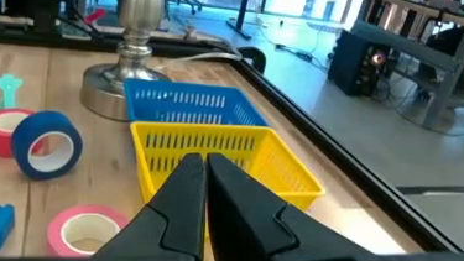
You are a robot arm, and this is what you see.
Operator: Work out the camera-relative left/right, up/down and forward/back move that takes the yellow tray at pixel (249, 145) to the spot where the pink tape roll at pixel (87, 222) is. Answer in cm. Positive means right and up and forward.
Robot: (-14.6, -4.8, -11.7)
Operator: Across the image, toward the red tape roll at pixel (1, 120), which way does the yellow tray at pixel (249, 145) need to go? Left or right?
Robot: left
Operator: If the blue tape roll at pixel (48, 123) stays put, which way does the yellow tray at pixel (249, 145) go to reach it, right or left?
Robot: left
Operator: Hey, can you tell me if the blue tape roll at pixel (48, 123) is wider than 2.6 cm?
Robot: yes
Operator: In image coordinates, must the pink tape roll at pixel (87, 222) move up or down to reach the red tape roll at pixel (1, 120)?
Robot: up
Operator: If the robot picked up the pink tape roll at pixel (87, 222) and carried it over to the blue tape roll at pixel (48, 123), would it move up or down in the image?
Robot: up
